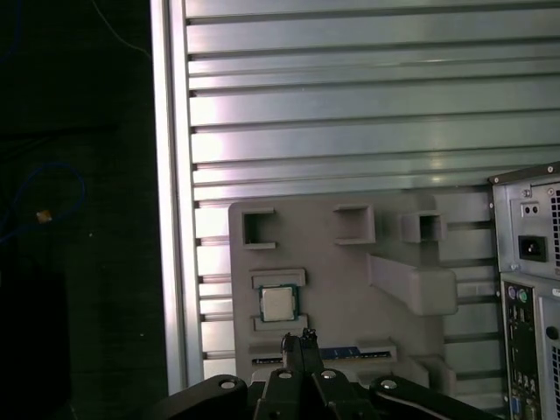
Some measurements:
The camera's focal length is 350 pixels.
nearer the camera? the cpu at 277,304 or the surface at 133,160
1. the surface at 133,160
2. the cpu at 277,304
=> 2. the cpu at 277,304
How far is the surface at 66,154 from me, looking through this camera?
1. 102 in
2. 48 in
=> 2. 48 in
For my depth test, please say which of the surface at 62,234 and the surface at 504,346 is the farther object.
1. the surface at 504,346
2. the surface at 62,234
=> 2. the surface at 62,234
Tell me how far into the scene the surface at 18,251 sits, measured from the camera.
1. 22 in
2. 47 in
3. 32 in
=> 2. 47 in
What's the depth of the surface at 340,334 in this frame?
1. 14 in
2. 9 in
3. 21 in
=> 1. 14 in
Give me the range from the camera to the surface at 352,328.
1. 14 in
2. 22 in
=> 1. 14 in
Estimate the distance that separates the cpu at 277,304 and the surface at 62,234.
1. 14 in
2. 20 in
3. 30 in
4. 45 in
=> 4. 45 in
Taking depth into account, what's the distance between the surface at 352,328 and the surface at 66,154?
1. 49 in
2. 145 in
3. 84 in
=> 1. 49 in
